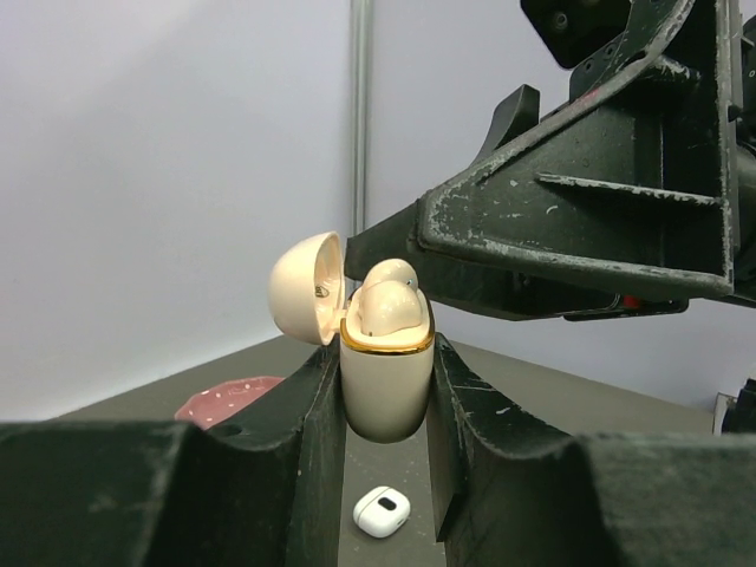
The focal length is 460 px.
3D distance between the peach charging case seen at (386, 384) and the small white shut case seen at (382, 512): 38.6 centimeters
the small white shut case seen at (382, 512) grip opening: 5.2 centimeters
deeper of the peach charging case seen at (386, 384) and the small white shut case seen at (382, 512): the small white shut case
